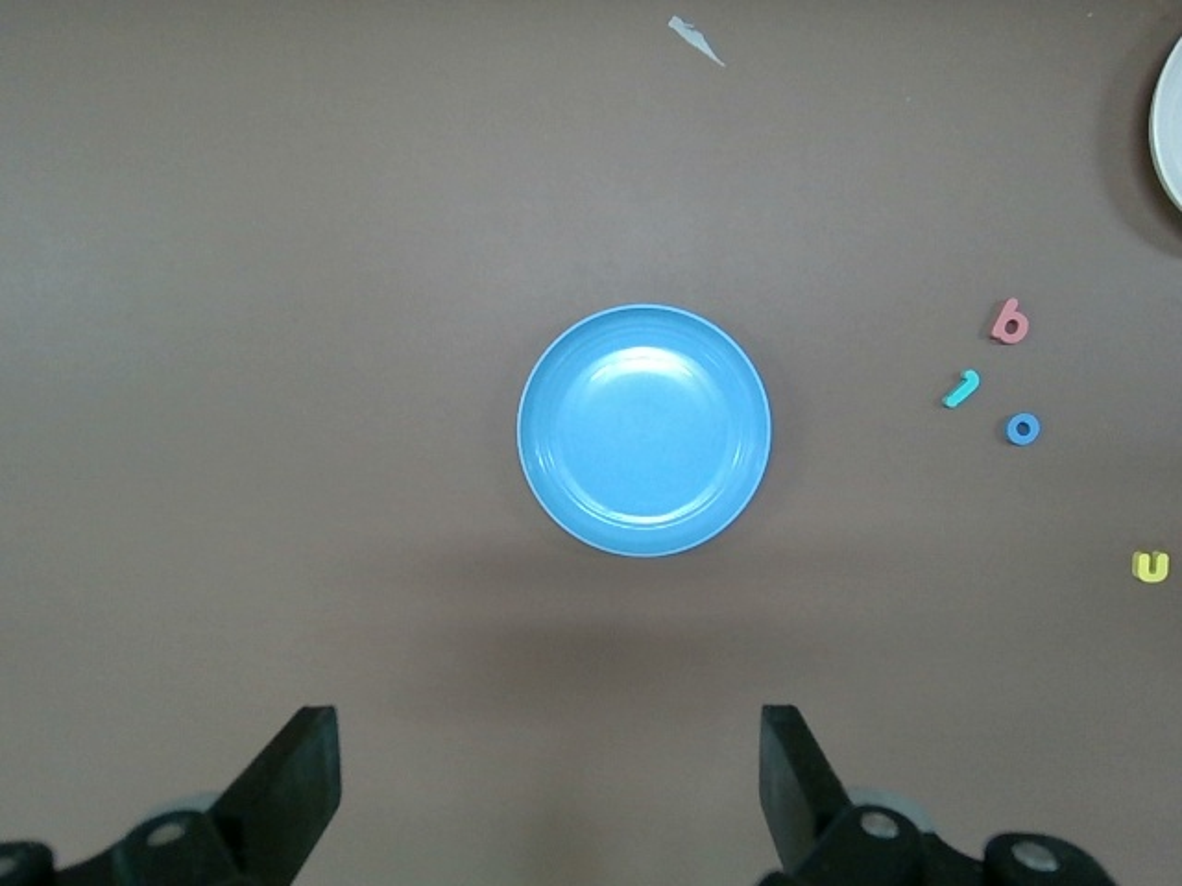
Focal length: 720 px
### Could you tell me the width of the blue plate?
around 7.8 inches

### Could you estimate how far the blue plate is from the camera?
around 22.6 inches

